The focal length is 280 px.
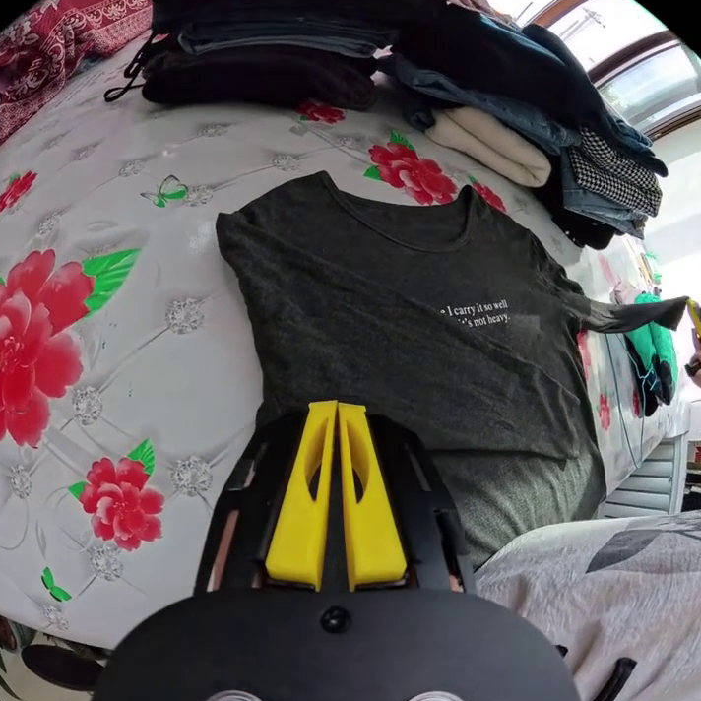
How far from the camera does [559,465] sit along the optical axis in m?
0.337

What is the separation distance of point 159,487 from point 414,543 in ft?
0.737

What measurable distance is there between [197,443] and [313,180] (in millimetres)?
312

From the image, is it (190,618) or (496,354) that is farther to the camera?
(496,354)

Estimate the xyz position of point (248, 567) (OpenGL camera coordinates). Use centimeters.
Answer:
(-2.5, -5.1, -5.0)

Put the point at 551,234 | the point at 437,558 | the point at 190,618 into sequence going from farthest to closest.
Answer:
the point at 551,234 → the point at 437,558 → the point at 190,618

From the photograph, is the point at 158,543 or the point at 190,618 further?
the point at 158,543

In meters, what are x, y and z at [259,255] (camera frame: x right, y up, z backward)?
(-0.081, 0.089, -0.241)

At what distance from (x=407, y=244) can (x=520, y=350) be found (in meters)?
0.213

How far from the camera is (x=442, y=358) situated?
0.987 ft

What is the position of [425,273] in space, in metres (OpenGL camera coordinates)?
(0.091, 0.096, -0.331)

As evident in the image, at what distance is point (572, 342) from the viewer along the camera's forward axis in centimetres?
41.0

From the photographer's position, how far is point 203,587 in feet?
0.144

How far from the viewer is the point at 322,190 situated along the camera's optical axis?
309 millimetres

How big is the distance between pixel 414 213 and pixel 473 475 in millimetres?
344

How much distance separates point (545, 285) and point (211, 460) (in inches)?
22.25

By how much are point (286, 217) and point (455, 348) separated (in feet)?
0.786

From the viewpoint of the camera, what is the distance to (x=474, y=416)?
296mm

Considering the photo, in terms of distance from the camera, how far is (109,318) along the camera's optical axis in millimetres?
202

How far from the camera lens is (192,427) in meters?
0.205

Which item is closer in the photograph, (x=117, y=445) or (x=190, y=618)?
(x=190, y=618)

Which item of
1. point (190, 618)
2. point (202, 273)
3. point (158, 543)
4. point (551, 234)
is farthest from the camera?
point (551, 234)

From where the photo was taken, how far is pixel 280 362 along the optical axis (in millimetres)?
224
